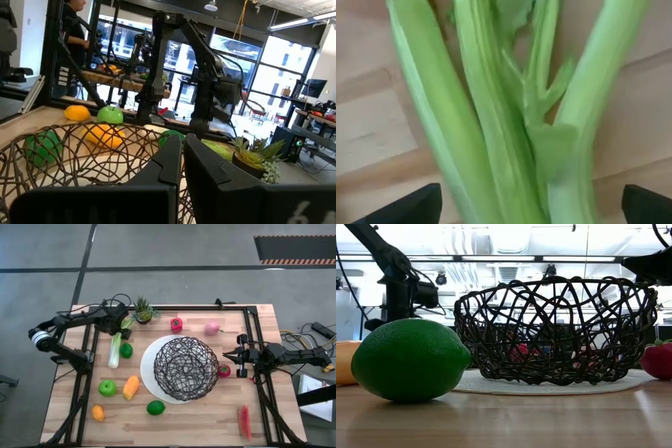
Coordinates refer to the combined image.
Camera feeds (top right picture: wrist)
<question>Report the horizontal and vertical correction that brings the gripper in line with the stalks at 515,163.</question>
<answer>Roughly 0.8 centimetres left and 1.5 centimetres up.</answer>
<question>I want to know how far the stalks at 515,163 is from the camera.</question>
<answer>10.3 centimetres or so.</answer>
